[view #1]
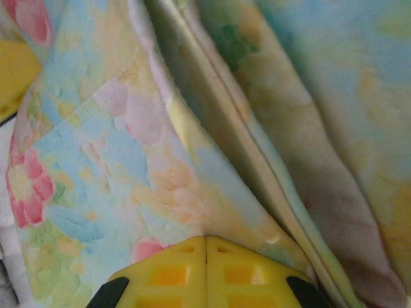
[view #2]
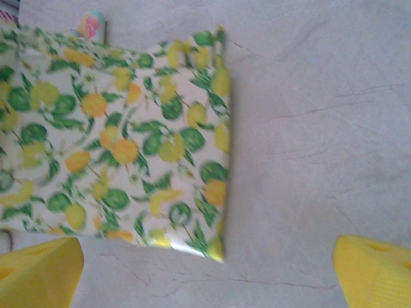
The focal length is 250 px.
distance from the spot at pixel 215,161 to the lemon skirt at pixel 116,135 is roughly 8.9 centimeters
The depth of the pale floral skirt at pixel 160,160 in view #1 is 9.0 centimeters.
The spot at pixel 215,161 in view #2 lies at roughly 20.3 centimeters from the camera.
